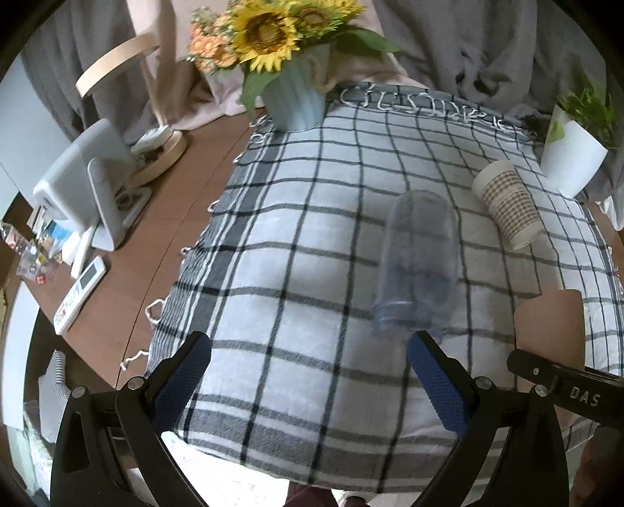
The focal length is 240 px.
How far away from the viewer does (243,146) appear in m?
0.390

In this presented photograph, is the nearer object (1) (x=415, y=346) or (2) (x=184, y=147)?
(1) (x=415, y=346)

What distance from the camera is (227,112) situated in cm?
49.2

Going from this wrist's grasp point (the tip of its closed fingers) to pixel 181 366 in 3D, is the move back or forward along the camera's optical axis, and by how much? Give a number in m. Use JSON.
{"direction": "back", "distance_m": 0.053}

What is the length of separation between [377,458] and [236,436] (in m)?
0.118

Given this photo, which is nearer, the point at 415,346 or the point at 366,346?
the point at 415,346

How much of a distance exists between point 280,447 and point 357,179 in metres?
0.306

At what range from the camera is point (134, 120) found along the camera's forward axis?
1.619ft

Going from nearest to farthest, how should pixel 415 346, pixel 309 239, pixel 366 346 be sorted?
pixel 415 346
pixel 366 346
pixel 309 239

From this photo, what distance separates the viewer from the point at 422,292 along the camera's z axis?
0.146 m

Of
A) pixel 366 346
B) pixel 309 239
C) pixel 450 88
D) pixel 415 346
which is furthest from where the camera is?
pixel 450 88

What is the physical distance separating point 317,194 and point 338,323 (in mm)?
160

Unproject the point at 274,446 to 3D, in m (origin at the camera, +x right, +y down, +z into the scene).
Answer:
(-0.028, 0.148, 0.153)

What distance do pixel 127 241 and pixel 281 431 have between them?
359 millimetres

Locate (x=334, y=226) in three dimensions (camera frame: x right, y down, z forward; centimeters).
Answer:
(2.7, -4.2, 25.8)

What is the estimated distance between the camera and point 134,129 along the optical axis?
0.506 meters

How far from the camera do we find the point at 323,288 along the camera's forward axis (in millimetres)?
222

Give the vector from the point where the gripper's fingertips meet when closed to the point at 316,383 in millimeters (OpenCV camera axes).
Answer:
(6, 63, 48)

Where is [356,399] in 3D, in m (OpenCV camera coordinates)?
(0.038, 0.108, 0.168)

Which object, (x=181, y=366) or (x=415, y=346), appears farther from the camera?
(x=415, y=346)

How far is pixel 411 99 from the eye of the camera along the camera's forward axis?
37.7 cm

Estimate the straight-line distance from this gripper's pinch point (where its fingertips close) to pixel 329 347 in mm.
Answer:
74

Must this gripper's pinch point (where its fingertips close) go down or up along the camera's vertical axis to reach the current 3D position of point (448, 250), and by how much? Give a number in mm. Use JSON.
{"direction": "up", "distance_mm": 45}

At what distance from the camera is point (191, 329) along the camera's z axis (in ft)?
0.710

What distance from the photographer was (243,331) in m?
0.210

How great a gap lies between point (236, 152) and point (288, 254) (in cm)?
25.8

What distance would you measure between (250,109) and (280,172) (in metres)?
0.107
